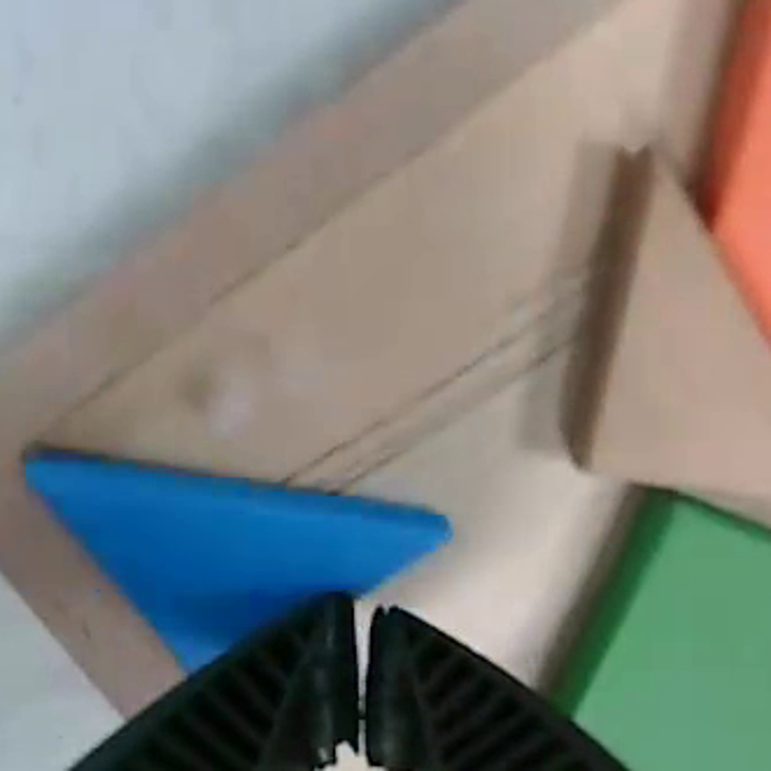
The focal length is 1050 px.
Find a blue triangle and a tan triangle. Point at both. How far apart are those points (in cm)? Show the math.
Blue triangle: at (215, 560), depth ~ 12.5 cm
Tan triangle: at (690, 404), depth ~ 11.9 cm
Gap across the image ~ 5.8 cm
Depth gap = 12.5 - 11.9 = 0.6 cm
Total distance = sqrt(gap across the image**2 + depth gap**2) = sqrt(5.8**2 + 0.6**2) = 5.8 cm
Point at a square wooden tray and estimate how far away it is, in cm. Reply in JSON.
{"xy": [359, 315], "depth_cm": 12.1}
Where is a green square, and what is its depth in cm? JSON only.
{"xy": [737, 665], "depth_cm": 12.6}
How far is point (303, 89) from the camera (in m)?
0.116
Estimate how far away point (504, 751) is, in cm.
10.3
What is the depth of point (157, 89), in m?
0.115
